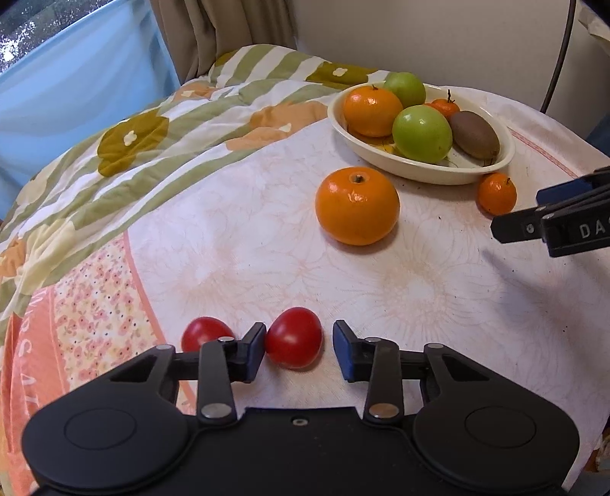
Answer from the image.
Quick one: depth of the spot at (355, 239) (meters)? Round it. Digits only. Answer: 0.18
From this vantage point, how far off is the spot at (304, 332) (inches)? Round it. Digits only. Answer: 6
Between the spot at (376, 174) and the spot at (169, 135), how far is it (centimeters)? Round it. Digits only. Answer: 67
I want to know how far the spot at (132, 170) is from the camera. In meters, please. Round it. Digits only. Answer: 0.60
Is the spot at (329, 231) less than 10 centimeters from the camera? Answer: No
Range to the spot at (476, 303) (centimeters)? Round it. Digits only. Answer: 16
